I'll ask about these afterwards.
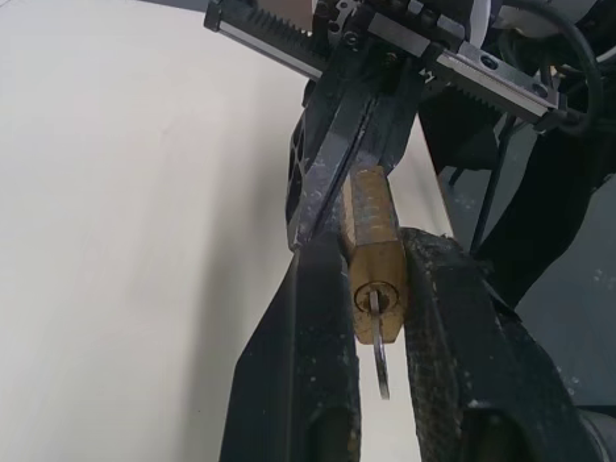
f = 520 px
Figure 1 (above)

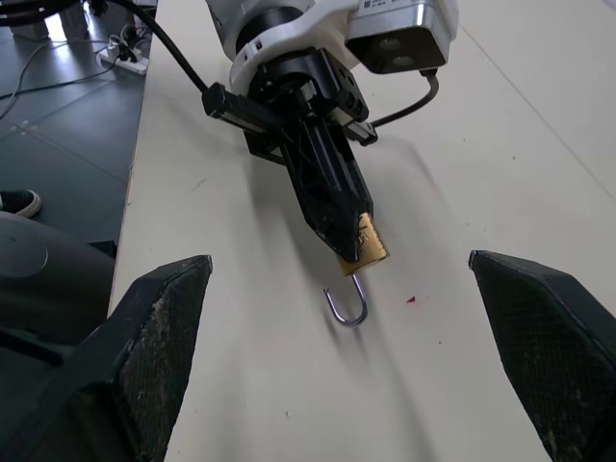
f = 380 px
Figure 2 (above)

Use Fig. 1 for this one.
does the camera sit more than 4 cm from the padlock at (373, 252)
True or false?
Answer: true
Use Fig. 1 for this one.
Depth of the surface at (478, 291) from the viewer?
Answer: I'd estimate 7.3 cm.
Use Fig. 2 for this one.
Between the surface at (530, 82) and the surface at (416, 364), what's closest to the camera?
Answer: The surface at (416, 364) sits closer.
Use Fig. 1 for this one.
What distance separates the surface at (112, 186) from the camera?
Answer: Its depth is about 30.5 cm.
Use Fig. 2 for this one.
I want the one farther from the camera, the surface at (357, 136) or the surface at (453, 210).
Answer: The surface at (453, 210) is more distant.
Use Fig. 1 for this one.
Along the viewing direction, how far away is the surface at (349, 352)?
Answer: About 6.7 cm from the camera.
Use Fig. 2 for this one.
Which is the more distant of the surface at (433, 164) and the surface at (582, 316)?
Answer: I'd go with the surface at (433, 164).
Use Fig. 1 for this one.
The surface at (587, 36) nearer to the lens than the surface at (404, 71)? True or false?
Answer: false
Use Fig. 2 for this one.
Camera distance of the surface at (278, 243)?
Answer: Its depth is about 23.2 cm.
